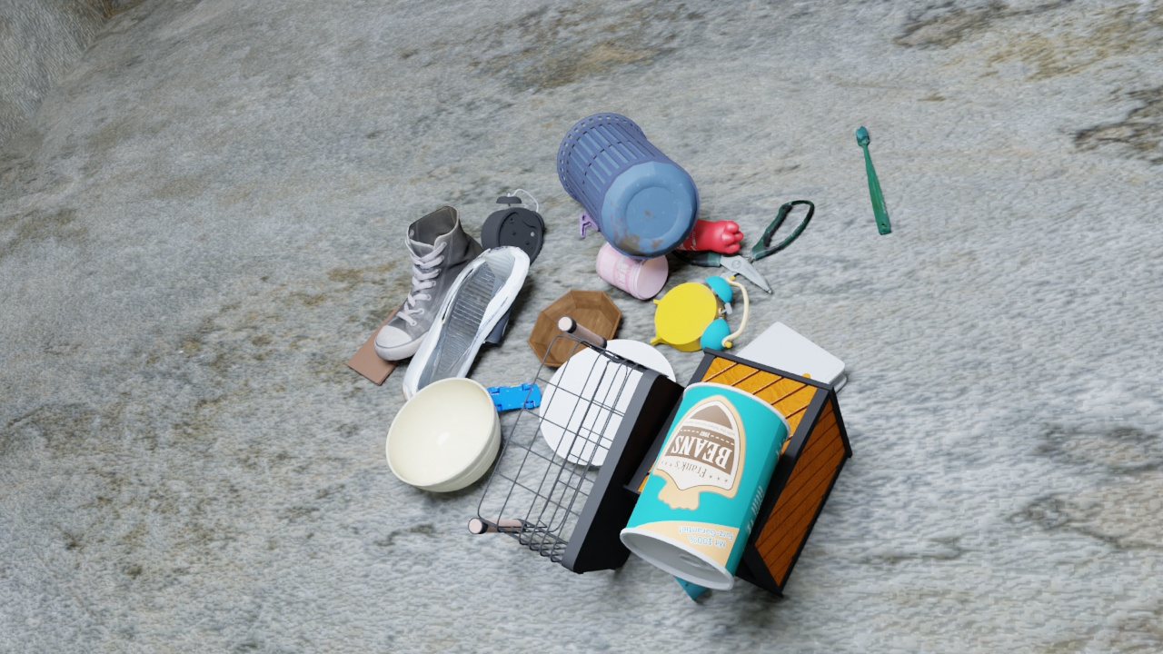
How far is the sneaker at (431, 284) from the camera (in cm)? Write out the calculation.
Edge pixels: (459, 216), (374, 347)
Physical size across the line of sight ≈ 22.7 cm
Size in the image = √((459 - 374)² + (347 - 216)²) = 156 px
Focal length ≈ 830 px
Depth = focal length · physical size / size in the image = 830 · 22.7 / 156 = 120.8 cm
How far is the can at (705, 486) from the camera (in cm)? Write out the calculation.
Edge pixels: (744, 391), (671, 573)
Physical size across the line of sight ≈ 16.8 cm
Size in the image = √((744 - 671)² + (573 - 391)²) = 196 px
Depth = focal length · physical size / size in the image = 830 · 16.8 / 196 = 71.1 cm
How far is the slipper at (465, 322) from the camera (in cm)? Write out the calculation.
Edge pixels: (507, 246), (410, 398)
Physical size across the line of sight ≈ 25.4 cm
Size in the image = √((507 - 410)² + (398 - 246)²) = 180 px
Depth = focal length · physical size / size in the image = 830 · 25.4 / 180 = 117.1 cm
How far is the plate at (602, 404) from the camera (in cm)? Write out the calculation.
Edge pixels: (648, 344), (554, 452)
Physical size across the line of sight ≈ 17.5 cm
Size in the image = √((648 - 554)² + (452 - 344)²) = 143 px
Depth = focal length · physical size / size in the image = 830 · 17.5 / 143 = 101.6 cm
